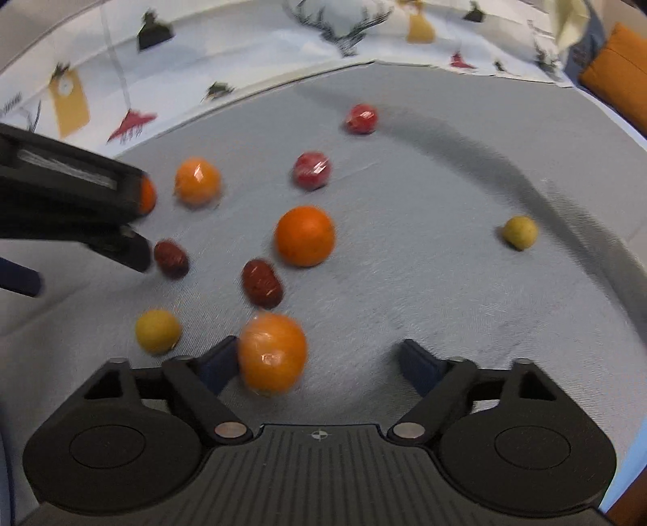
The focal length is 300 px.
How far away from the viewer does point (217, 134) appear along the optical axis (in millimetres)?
283

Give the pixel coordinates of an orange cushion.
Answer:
(619, 61)

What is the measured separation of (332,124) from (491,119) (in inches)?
7.31

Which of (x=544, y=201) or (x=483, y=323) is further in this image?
(x=544, y=201)

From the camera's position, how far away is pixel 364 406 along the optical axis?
0.417 feet

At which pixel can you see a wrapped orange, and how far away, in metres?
[272, 353], 0.124 metres

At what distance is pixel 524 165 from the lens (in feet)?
0.711

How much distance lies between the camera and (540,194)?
19.7 cm

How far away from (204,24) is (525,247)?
483 millimetres

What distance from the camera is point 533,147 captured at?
242 millimetres

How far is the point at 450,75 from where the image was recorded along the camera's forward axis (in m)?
0.373

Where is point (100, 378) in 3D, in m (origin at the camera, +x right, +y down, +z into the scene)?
(-0.066, 0.032, 0.069)

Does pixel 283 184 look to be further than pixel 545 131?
No

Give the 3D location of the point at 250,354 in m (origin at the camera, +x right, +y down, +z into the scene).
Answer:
(-0.030, 0.035, 0.123)

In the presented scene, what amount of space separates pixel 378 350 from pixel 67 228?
150 mm

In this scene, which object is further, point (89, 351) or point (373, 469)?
point (89, 351)

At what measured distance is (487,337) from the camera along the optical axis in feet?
0.462

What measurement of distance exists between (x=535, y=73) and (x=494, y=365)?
0.749 metres

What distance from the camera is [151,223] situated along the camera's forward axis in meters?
0.212
